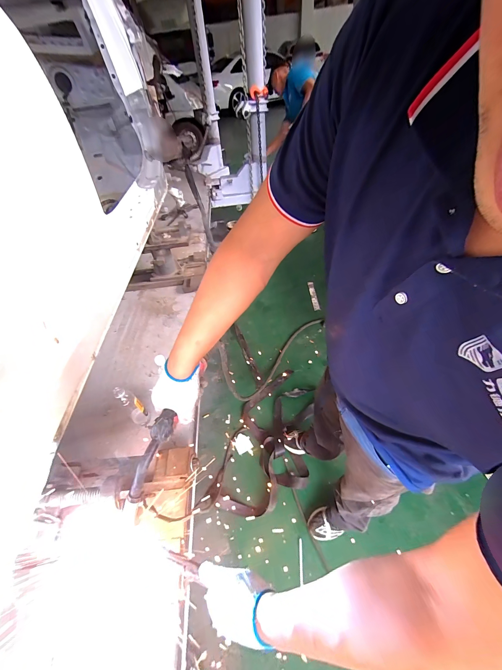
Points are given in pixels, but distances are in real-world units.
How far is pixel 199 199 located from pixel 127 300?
0.953m

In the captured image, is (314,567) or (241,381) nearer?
(314,567)

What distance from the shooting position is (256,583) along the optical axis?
0.393 m

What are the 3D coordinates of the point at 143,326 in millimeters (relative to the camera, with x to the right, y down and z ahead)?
(-521, -40, 1256)

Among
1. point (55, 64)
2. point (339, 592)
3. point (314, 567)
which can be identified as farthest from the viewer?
point (55, 64)

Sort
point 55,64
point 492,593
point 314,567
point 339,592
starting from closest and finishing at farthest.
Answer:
point 492,593, point 339,592, point 314,567, point 55,64

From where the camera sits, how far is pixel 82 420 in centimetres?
91.1

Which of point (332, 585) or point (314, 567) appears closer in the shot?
point (332, 585)

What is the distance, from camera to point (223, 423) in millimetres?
1428

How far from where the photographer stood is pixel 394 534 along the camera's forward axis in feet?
3.440

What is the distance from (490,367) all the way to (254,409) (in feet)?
4.388

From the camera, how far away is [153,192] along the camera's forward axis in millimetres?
1261

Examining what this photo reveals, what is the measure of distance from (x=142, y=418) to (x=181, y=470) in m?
0.247

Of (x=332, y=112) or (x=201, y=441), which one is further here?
(x=201, y=441)

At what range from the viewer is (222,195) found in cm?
254.0

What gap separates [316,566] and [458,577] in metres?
1.083

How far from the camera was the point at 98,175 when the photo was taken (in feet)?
5.219

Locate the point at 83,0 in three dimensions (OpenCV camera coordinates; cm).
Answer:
(-69.1, -137.6, 106.9)

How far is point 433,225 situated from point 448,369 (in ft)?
0.402

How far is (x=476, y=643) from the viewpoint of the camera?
0.223 metres

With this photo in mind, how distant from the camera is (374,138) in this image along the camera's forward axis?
0.683 ft

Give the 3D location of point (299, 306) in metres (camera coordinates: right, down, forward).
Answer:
(0.359, -0.211, 1.905)

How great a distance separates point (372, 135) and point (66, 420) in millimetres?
702
